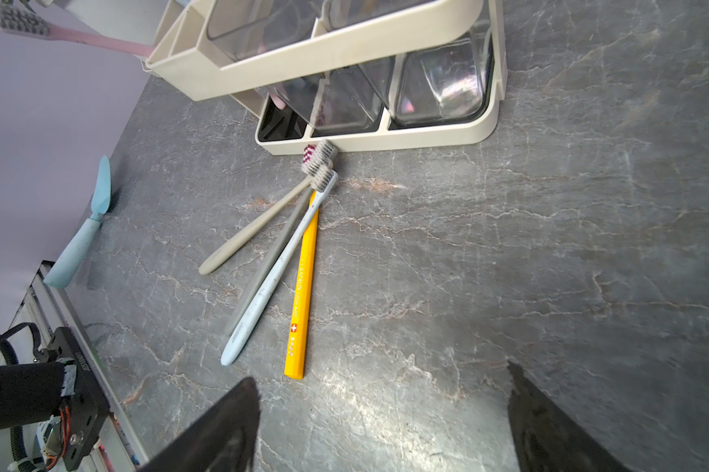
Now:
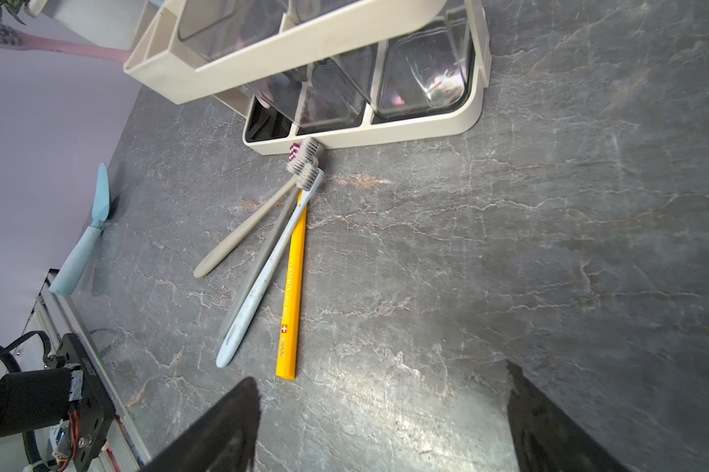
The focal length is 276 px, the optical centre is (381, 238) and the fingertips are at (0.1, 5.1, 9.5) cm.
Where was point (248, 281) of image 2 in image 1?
[257, 279]
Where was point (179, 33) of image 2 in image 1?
[208, 32]
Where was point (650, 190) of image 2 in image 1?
[660, 205]
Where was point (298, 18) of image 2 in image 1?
[330, 25]
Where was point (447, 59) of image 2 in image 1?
[466, 70]
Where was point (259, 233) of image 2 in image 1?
[268, 232]
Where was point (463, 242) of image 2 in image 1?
[477, 248]
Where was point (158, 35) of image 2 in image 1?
[184, 33]
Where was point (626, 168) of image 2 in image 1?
[637, 183]
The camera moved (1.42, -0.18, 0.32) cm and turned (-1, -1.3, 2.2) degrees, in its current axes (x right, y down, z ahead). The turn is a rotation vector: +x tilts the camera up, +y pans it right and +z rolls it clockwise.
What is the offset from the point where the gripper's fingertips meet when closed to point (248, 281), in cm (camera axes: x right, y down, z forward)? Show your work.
Same point in image 1: (257, 279)
Lens distortion: small
Corrected for the turn = (257, 279) rotated by (1, 1.3, -2.2) degrees = (266, 278)
Shift in x = 266 - 248 = 18 px
Pixels from centre = 266 - 381 = -115 px
Depth = (focal length · move right - pixels from centre · move ahead) / shift = (276 · 1.42 - (-115) · 0.32) / 18 = (391.92 - (-36.8)) / 18 = 428.72 / 18 = 23.8 cm
Right of the camera ≈ -11.4 cm
Down from the camera ≈ 3.4 cm
From the fingertips = (right, down, depth) - fingertips = (-11.4, 3.4, 23.8) - (0.1, 5.1, 9.5) = (-11.5, -1.7, 14.3) cm
Between the fingers? no
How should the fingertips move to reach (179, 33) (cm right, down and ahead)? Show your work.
Same point in image 1: (208, 32)
Lens distortion: small
Corrected for the turn = (208, 32) rotated by (1, 1.3, -2.2) degrees = (207, 34)
Shift in x = 207 - 179 = 28 px
Pixels from centre = 207 - 381 = -174 px
Depth = (focal length · move right - pixels from centre · move ahead) / shift = (276 · 1.42 - (-174) · 0.32) / 28 = (391.92 - (-55.68)) / 28 = 447.6 / 28 = 16.0 cm
Right of the camera ≈ -11.8 cm
Down from the camera ≈ -11.1 cm
From the fingertips = (right, down, depth) - fingertips = (-11.8, -11.1, 16.0) - (0.1, 5.1, 9.5) = (-11.9, -16.2, 6.5) cm
Between the fingers? no
